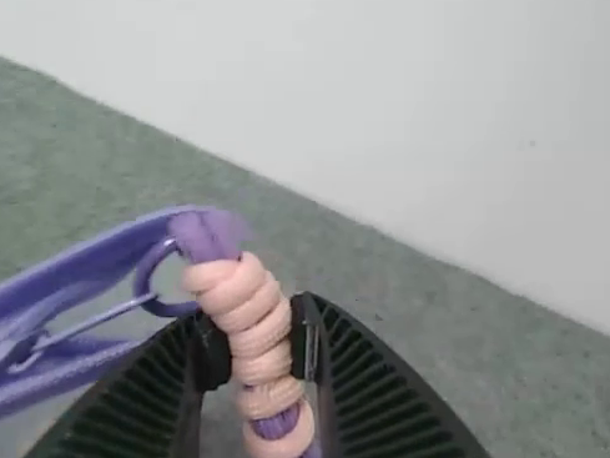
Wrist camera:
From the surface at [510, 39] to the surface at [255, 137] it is 206 mm.
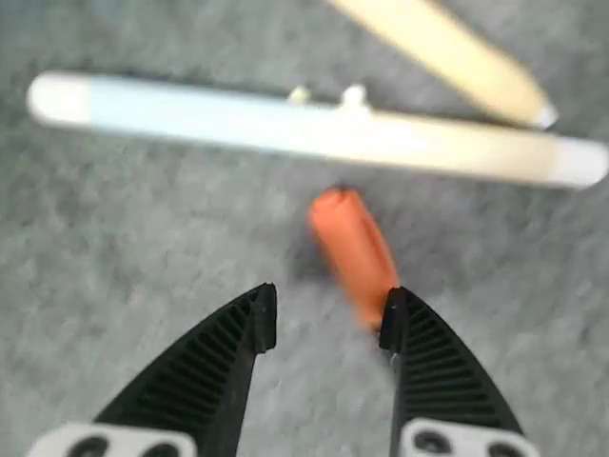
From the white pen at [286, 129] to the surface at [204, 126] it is 21 mm.
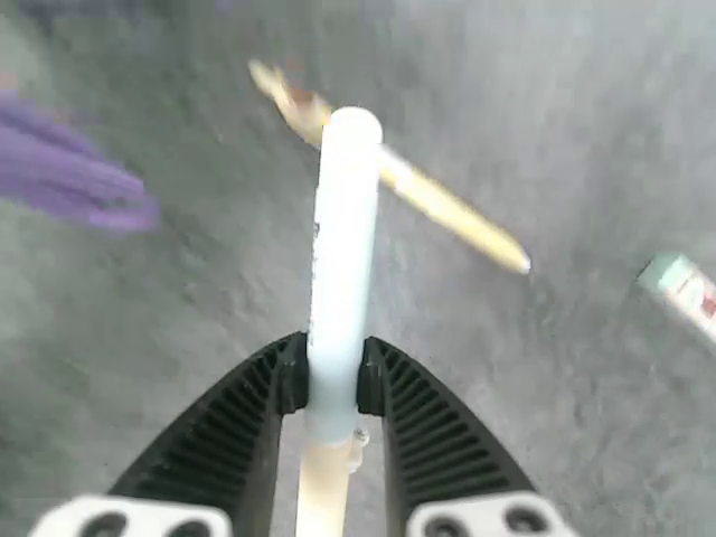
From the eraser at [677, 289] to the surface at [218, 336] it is 213 mm.
